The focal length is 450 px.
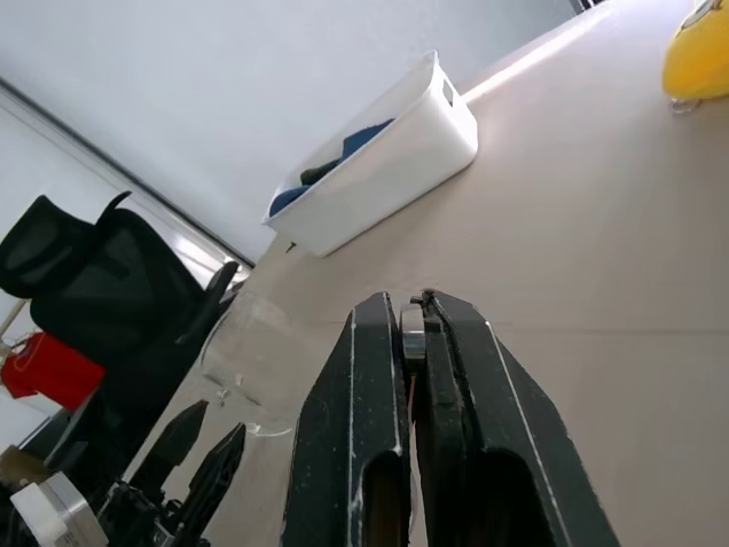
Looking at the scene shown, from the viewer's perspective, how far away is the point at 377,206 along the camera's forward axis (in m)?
0.480

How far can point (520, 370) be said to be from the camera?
0.223ft

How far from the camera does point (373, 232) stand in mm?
512

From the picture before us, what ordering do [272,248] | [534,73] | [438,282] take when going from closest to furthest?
[438,282], [534,73], [272,248]

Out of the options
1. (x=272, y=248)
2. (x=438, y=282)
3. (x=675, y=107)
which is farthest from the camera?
(x=272, y=248)

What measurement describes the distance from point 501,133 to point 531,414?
420mm

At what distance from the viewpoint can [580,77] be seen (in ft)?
1.293

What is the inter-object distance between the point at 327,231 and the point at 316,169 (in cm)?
8.3

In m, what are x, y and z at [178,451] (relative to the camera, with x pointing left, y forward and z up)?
(0.133, 0.321, -0.127)

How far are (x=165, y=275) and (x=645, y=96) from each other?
1057 mm

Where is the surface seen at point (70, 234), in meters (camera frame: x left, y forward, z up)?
(0.688, 1.047, 0.092)

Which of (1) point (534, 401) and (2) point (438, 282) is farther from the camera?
(2) point (438, 282)

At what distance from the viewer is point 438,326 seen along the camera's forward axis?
0.079 meters

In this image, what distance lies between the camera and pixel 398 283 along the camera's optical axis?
41.3 centimetres

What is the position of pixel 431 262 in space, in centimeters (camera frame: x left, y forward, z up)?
(-5.8, 39.4, 1.0)

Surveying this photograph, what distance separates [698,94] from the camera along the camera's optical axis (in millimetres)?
262

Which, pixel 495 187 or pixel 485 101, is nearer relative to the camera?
pixel 495 187

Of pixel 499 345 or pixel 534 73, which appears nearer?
pixel 499 345

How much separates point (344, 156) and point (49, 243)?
0.893m

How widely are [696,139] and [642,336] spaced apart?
0.448 feet

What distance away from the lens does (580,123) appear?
0.356 m

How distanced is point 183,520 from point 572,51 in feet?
1.673

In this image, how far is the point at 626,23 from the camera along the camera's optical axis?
39.0 centimetres
